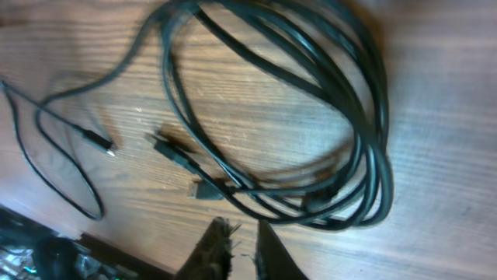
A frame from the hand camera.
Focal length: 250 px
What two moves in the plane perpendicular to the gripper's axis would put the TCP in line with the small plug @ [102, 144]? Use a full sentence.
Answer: The sideways and vertical offset from the gripper's axis to the small plug @ [102, 144] is 13.2 centimetres to the left and 2.9 centimetres down.
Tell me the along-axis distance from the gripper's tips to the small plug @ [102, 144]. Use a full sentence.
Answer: The axial distance from the jaws to the small plug @ [102, 144] is 13.4 centimetres.
